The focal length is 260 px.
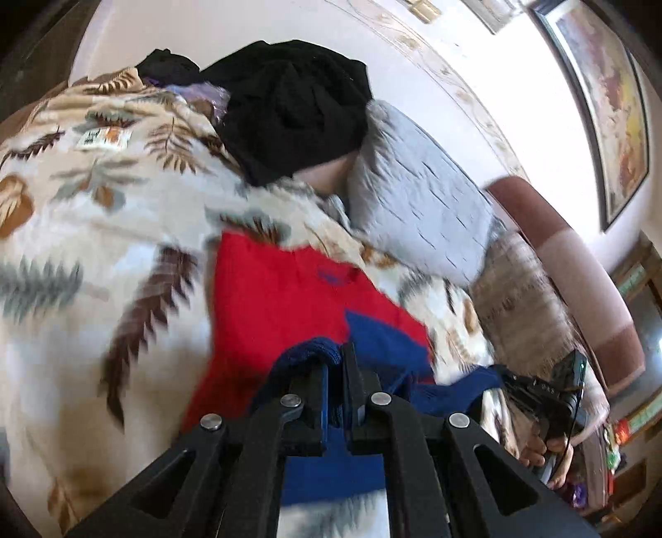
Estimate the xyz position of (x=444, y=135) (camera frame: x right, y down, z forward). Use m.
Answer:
(0.444, -0.578, 0.787)

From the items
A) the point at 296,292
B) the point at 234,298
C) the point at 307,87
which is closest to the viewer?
the point at 234,298

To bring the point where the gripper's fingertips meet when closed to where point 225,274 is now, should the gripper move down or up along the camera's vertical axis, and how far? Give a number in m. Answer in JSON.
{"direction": "up", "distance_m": 0.045}

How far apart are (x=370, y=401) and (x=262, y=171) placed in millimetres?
478

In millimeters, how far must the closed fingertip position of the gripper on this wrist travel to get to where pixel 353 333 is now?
217

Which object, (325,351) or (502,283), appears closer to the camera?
(325,351)

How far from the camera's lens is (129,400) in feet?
0.47

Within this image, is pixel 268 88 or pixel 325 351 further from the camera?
pixel 268 88

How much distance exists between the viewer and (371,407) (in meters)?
0.07

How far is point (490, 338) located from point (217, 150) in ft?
3.12

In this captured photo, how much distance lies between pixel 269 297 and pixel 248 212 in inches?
6.85

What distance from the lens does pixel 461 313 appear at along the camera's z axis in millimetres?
680

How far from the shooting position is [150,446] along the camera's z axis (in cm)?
13.2

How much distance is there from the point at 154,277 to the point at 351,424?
0.25 meters

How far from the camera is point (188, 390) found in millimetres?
186

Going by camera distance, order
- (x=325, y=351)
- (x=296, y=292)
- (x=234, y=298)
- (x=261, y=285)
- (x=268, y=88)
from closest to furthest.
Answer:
1. (x=325, y=351)
2. (x=234, y=298)
3. (x=261, y=285)
4. (x=296, y=292)
5. (x=268, y=88)

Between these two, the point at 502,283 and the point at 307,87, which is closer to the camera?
the point at 307,87

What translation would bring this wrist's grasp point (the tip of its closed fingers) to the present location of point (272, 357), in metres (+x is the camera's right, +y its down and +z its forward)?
(-0.057, 0.037, 0.110)

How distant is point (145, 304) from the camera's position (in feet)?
0.66

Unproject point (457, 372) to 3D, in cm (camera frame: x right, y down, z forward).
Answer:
(29.4, 20.2, 50.8)

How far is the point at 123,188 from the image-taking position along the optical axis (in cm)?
23.8

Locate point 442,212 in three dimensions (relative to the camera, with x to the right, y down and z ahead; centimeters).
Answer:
(29.7, -19.1, 61.0)

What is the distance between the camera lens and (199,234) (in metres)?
0.29

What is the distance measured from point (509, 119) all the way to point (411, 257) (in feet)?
2.78

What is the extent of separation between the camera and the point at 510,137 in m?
0.76

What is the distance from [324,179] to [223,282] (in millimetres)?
428

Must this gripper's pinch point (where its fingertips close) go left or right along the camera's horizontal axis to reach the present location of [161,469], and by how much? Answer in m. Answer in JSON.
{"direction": "left", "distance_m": 0.045}
